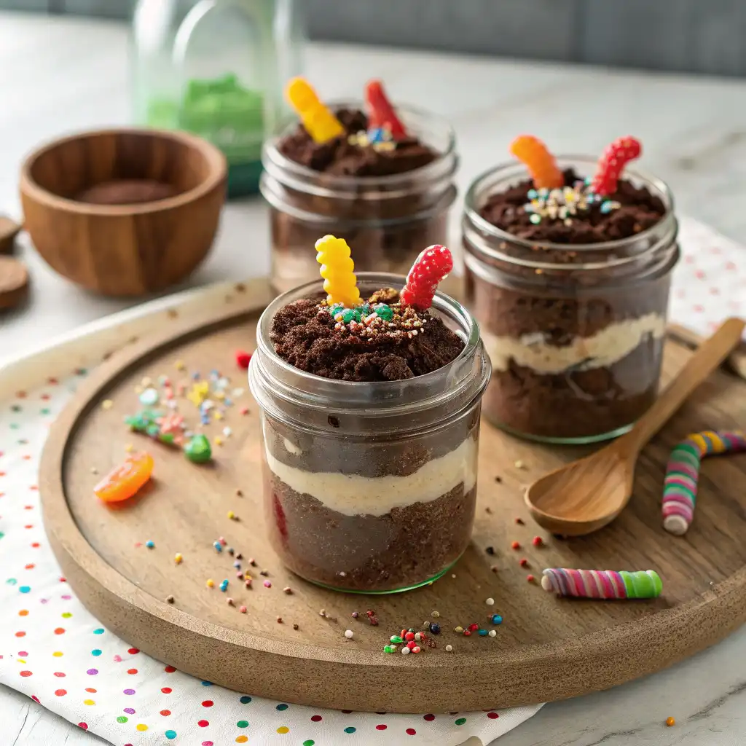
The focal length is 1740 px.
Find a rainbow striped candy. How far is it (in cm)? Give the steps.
Position in the image: (601, 583)
Opposite edges: (541, 580), (662, 585)
Span in the image = sqrt((662 - 541)^2 + (585 - 580)^2) = 121 px
Real span ≈ 3.9 cm
Depth = focal length * real span / span in the image = 1740 * 3.9 / 121 = 56.1 cm
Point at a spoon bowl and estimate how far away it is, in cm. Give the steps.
Position in the image: (583, 493)
Opposite edges: (533, 519), (632, 467)
Span in the image = sqrt((632 - 533)^2 + (519 - 467)^2) = 112 px
Real span ≈ 3.9 cm
Depth = focal length * real span / span in the image = 1740 * 3.9 / 112 = 60.6 cm
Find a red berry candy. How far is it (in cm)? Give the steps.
Position in the image: (427, 276)
Opposite edges: (409, 305), (444, 246)
Span in the image = sqrt((444 - 409)^2 + (305 - 246)^2) = 69 px
Real span ≈ 2.2 cm
Depth = focal length * real span / span in the image = 1740 * 2.2 / 69 = 55.5 cm
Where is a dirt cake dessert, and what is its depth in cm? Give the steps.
Position in the image: (368, 425)
Opposite edges: (344, 242), (371, 591)
Span in the image = sqrt((371 - 344)^2 + (591 - 242)^2) = 350 px
Real span ≈ 11.1 cm
Depth = focal length * real span / span in the image = 1740 * 11.1 / 350 = 55.2 cm
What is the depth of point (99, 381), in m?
0.672
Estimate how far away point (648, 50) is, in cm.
100.6
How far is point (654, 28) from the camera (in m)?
0.994
